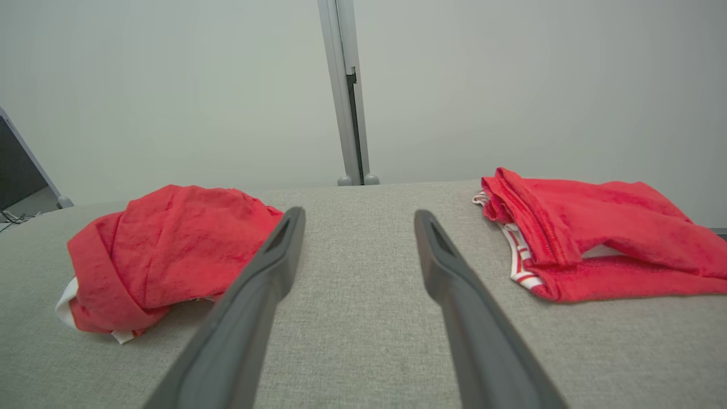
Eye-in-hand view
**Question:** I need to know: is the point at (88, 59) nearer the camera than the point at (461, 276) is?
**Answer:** nope

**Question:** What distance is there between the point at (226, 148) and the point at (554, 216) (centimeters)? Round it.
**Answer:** around 73 centimeters

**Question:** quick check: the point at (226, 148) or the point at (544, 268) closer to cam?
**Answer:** the point at (544, 268)

